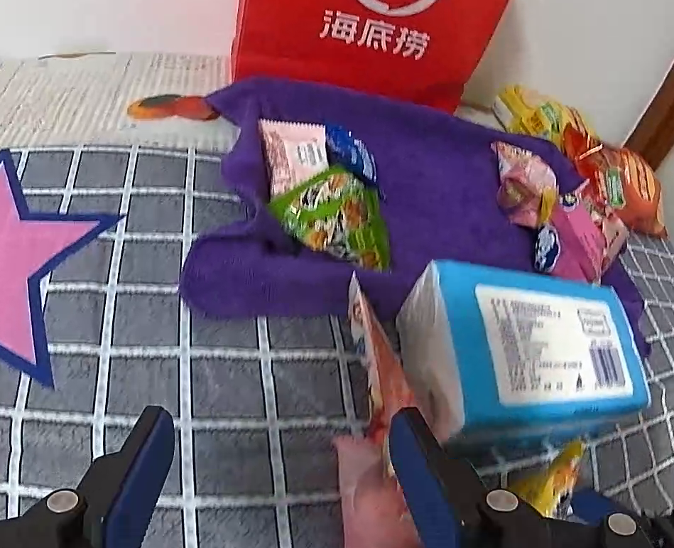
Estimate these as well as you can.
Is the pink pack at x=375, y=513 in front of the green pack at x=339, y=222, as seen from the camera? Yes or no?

Yes.

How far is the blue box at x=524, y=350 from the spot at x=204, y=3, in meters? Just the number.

0.425

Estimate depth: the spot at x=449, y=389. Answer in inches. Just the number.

7.5

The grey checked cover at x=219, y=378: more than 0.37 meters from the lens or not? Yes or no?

No.

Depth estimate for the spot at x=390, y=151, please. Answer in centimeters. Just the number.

36.6

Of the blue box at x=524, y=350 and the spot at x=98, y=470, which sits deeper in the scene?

blue box at x=524, y=350

